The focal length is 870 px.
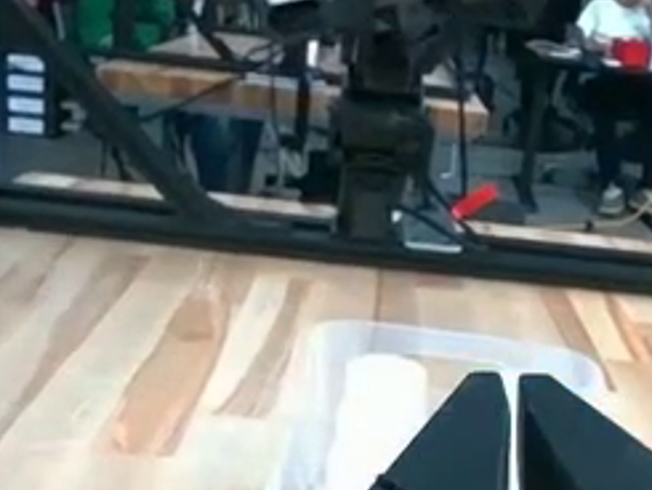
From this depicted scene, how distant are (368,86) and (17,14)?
30.9cm

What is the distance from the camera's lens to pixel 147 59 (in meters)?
1.945

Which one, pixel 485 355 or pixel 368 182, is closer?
pixel 485 355

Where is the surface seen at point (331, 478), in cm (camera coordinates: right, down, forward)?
(0.4, 11.7, 43.6)

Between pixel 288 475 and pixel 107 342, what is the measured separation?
0.612ft

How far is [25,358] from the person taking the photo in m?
0.543

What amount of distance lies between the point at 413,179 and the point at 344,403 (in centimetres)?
28.8

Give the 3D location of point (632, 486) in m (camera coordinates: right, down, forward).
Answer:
(0.026, 0.021, 0.071)

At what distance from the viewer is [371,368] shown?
56.2cm

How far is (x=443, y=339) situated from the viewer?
61.2cm

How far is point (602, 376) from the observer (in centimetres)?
56.9

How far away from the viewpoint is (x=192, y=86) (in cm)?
174.6

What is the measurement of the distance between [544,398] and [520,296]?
0.632 metres

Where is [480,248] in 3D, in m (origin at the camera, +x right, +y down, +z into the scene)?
(0.139, 0.004, 0.762)

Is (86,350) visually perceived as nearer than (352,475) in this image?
No

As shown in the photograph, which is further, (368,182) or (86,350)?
(368,182)

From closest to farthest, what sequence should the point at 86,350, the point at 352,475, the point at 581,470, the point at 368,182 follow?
the point at 581,470 → the point at 352,475 → the point at 86,350 → the point at 368,182

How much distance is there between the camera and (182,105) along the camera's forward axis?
5.740ft

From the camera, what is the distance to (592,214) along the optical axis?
3298 mm

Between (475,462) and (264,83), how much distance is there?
1.696 metres

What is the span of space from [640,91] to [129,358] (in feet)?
10.601

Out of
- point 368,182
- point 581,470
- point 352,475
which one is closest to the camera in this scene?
point 581,470

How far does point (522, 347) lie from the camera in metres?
0.611
